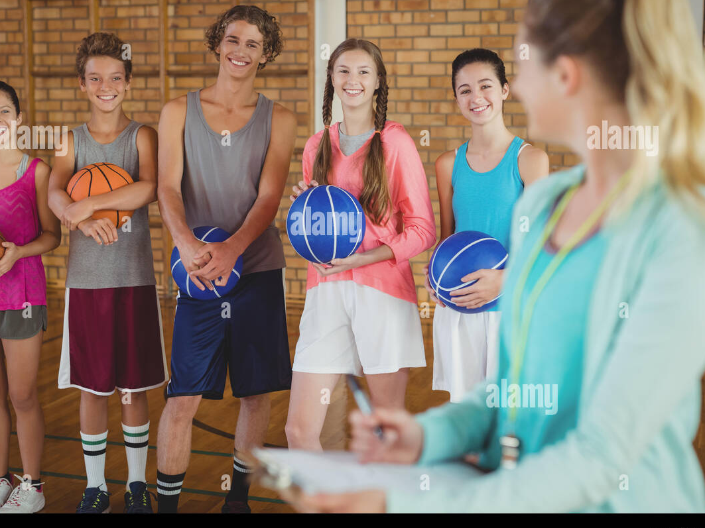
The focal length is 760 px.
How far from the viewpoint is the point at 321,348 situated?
2.34m

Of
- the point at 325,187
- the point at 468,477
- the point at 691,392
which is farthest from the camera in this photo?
the point at 325,187

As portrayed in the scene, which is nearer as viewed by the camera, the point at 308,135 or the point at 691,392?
the point at 691,392

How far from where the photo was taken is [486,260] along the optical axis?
2.16 metres

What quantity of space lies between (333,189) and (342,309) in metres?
0.39

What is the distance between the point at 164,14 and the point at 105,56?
13.9ft

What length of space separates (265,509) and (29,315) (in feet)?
3.46

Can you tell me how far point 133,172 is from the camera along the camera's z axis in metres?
2.61

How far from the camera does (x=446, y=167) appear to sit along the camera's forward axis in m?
2.48

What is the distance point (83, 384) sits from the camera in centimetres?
254

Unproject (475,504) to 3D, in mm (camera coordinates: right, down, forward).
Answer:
(125, 245, 779)

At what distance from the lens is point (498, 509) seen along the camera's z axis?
77 centimetres

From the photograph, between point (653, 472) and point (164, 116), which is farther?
point (164, 116)

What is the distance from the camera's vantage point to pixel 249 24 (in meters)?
2.47

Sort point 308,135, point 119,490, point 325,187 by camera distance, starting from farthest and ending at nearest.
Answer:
point 308,135 → point 119,490 → point 325,187

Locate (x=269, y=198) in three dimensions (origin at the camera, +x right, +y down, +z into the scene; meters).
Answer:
(-0.27, -0.21, 2.45)

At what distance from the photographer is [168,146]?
249cm

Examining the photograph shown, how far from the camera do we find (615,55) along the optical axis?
31.1 inches

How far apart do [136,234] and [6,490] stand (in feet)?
3.30

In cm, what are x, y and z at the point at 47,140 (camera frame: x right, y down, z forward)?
(-272, -110, 665)

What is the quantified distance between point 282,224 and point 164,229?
1.02m

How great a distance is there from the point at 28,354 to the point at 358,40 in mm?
1517

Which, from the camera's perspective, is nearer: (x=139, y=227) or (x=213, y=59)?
(x=139, y=227)
